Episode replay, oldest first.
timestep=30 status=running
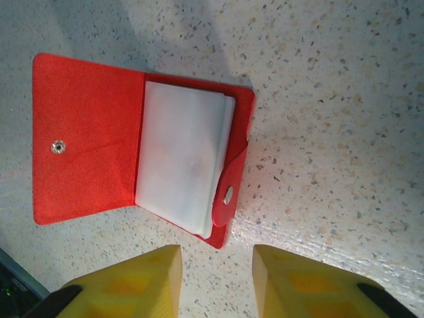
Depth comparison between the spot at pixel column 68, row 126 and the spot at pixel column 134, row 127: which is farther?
spot at pixel column 134, row 127

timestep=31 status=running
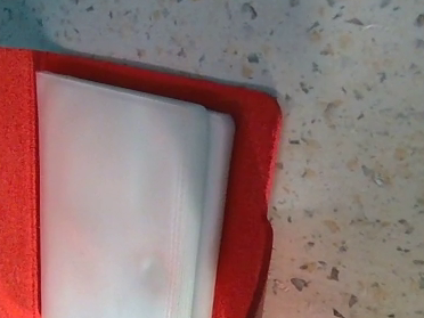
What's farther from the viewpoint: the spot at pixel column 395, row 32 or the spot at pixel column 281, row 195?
spot at pixel column 281, row 195

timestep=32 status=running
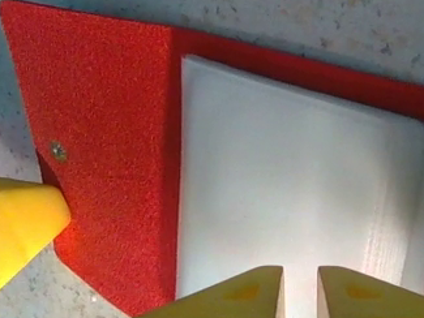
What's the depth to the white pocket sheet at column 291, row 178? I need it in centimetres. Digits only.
12.1

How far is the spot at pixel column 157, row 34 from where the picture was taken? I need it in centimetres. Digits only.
14.3

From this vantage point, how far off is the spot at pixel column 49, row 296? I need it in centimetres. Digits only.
24.5

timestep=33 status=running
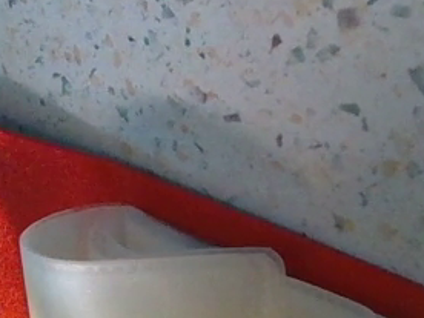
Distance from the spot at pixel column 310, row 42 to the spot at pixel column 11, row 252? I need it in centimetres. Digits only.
8.7

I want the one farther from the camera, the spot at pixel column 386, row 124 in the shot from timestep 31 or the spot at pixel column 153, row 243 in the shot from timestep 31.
spot at pixel column 153, row 243 in the shot from timestep 31

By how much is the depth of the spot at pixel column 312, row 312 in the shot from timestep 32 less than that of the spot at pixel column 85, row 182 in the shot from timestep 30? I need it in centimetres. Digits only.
4.1

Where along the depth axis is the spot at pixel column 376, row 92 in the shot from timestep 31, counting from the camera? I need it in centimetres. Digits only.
8.9

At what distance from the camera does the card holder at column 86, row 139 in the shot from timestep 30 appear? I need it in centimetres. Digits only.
16.5

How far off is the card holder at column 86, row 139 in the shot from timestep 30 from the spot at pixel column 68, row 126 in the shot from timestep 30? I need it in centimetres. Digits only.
1.5

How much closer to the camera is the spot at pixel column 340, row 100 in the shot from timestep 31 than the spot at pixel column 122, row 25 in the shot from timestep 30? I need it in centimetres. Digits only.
10.9

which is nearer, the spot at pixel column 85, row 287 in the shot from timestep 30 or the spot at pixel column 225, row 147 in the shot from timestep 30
spot at pixel column 85, row 287 in the shot from timestep 30

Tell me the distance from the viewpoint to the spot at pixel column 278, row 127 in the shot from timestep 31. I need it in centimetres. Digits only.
10.3

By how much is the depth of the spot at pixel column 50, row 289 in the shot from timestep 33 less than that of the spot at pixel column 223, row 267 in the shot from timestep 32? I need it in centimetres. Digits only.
4.2

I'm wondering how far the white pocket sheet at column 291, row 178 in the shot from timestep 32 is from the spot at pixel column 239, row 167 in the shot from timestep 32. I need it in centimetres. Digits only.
1.5

